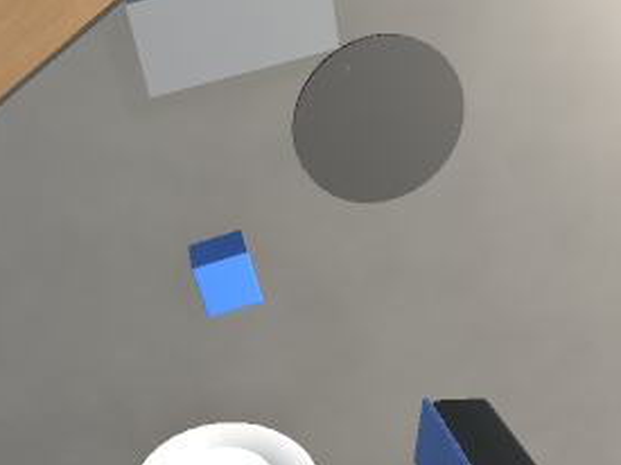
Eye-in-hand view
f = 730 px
Operator: From this vantage point, how far off is the block at (233, 21)? Roughly is fine. Write numbers in words.
Robot: thirty-eight centimetres
Operator: The coaster at (378, 118) and the block at (233, 21): distance? Roughly is fine. Write numbers in words.
Robot: twelve centimetres
Operator: How far off is the coaster at (378, 118) from whoever took this picture? Roughly is fine. Write numbers in words.
Robot: forty-six centimetres
Operator: Which of the point at (150, 457) and the point at (251, 57) is at the greater distance from the camera?
Robot: the point at (150, 457)
Operator: Find which of the point at (245, 454) and the point at (258, 179) lies farther from the camera.
Robot: the point at (245, 454)
